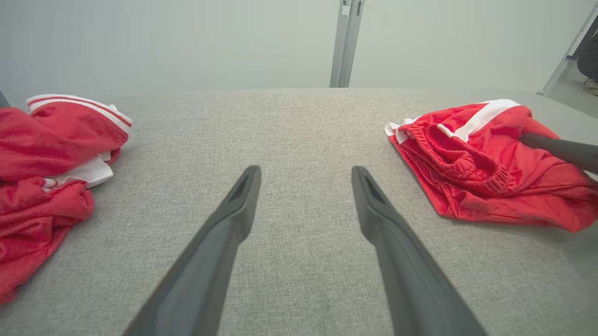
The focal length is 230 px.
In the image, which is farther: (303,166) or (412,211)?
(303,166)

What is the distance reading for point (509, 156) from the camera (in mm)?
214

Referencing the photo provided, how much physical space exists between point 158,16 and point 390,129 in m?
0.643

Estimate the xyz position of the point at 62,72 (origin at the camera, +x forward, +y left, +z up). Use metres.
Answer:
(0.594, 0.652, 0.243)

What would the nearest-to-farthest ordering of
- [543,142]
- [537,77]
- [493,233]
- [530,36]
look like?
[493,233], [543,142], [530,36], [537,77]

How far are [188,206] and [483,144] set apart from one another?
0.971 ft

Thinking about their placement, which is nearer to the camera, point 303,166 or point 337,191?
point 337,191

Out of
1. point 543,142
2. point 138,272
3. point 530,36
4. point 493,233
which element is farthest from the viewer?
point 530,36

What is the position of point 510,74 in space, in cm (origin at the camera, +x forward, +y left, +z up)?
(89.8, -86.6, 35.2)

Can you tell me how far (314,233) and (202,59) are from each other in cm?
65.1

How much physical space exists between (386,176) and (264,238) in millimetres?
142

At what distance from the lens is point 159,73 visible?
0.652 m

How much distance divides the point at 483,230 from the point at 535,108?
0.414 meters

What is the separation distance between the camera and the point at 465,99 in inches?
17.25

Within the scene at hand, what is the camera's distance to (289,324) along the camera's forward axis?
0.483ft

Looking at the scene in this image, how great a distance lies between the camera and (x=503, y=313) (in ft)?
0.520

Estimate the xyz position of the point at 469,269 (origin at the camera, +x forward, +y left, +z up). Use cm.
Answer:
(17.8, -13.7, -8.8)

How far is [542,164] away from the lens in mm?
202

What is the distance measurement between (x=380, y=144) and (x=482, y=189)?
116 millimetres

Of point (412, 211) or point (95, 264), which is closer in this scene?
point (95, 264)

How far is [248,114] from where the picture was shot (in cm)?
33.6

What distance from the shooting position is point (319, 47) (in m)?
0.698

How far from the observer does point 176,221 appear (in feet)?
0.633
